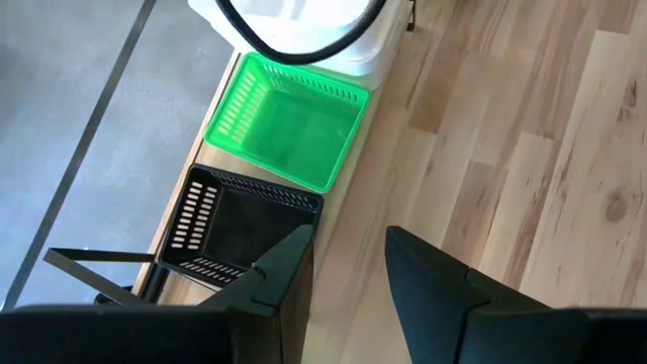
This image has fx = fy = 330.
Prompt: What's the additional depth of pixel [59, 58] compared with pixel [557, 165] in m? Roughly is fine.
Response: 1.43

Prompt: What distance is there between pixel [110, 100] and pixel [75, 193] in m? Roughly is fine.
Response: 0.49

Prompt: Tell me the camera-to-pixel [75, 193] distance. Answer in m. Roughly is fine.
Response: 1.57

